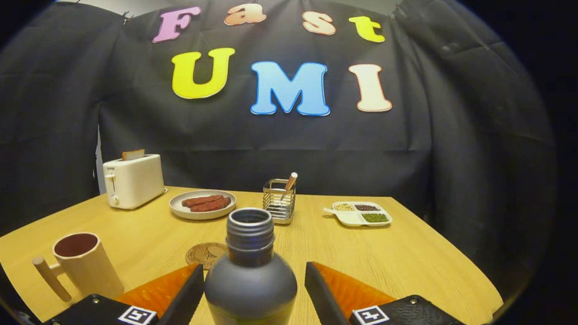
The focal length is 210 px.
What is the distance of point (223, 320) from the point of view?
0.298ft

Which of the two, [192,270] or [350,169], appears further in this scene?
[350,169]

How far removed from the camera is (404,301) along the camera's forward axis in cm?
6.7

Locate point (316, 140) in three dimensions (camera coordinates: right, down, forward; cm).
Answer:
(10.8, -10.0, 80.1)

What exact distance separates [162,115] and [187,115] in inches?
5.80

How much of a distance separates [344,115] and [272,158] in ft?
1.14

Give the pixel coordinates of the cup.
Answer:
(84, 262)

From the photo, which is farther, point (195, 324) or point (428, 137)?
point (428, 137)

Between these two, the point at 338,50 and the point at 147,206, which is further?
the point at 338,50

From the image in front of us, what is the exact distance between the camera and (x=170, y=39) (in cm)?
79.7

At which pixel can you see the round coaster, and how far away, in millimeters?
[205, 254], 304 millimeters

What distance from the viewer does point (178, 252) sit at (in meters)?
0.30

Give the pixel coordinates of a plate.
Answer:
(178, 206)

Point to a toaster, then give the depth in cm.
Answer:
(134, 181), 49.4 cm

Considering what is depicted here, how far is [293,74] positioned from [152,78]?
2.326 feet

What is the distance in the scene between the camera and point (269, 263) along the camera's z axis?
0.11 m

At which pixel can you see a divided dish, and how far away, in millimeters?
(359, 213), 483 millimeters

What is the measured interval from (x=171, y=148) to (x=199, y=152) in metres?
0.15

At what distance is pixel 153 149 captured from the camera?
86.1 cm

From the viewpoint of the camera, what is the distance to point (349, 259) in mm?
312

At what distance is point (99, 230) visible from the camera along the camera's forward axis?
31.9 centimetres

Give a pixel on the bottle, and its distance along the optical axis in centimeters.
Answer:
(251, 288), 9.3 centimeters

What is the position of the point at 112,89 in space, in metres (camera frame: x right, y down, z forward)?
(-1.003, -0.552, 0.821)
